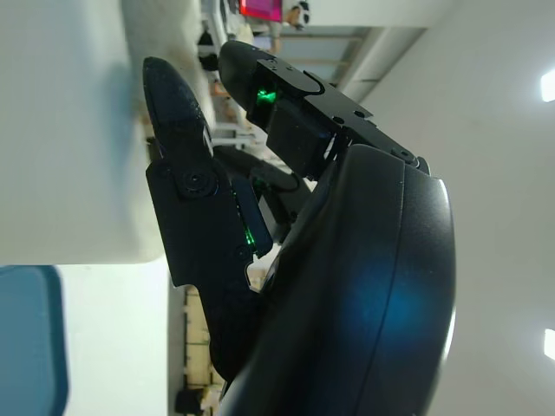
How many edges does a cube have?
A cube has 12 edges.

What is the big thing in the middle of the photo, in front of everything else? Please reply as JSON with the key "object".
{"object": "black robotic gripper or hand"}

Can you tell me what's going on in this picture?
A glossy black robotic hand with small green glints reaches across a sideways view of a bright room, next to a smooth pale object and a blue one with rounded corners.

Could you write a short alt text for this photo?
A sideways close-up of a black mechanical hand with a blurred room behind it.

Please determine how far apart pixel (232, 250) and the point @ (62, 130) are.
About 0.074 metres.

